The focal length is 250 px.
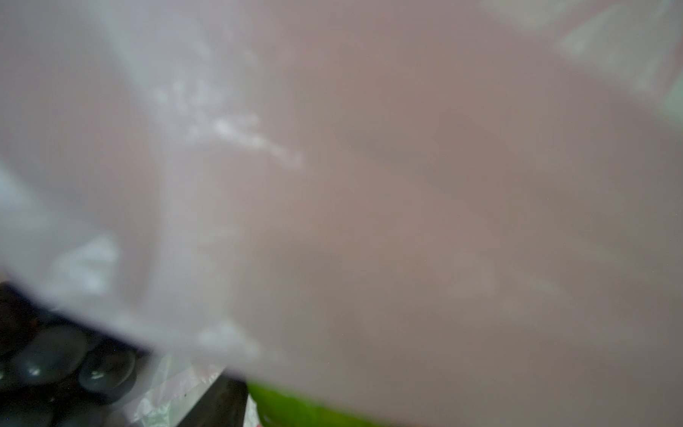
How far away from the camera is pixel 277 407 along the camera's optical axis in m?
0.068

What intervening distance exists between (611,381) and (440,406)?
0.138m

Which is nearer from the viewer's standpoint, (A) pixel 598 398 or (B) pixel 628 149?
(A) pixel 598 398

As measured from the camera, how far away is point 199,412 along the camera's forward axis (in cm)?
6.3

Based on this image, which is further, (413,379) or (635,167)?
(635,167)

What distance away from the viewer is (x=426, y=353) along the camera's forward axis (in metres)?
0.137

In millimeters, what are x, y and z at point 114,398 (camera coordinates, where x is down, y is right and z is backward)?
(80, -106, -112)

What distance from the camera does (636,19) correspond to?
191 millimetres

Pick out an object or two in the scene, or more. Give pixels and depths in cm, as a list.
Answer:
- bright green fruit [313,414]: 6.5 cm

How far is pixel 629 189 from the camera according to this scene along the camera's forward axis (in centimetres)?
16.0

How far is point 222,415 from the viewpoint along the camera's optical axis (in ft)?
0.209

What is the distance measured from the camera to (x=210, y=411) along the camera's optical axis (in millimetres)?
63

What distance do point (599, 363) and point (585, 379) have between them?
0.038 feet

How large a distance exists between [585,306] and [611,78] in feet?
0.475

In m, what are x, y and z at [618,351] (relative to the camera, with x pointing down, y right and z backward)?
(0.070, 0.150, -0.140)

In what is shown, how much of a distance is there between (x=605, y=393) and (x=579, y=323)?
3.4cm

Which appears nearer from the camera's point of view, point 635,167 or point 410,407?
point 410,407

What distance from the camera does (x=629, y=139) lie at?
16.8cm
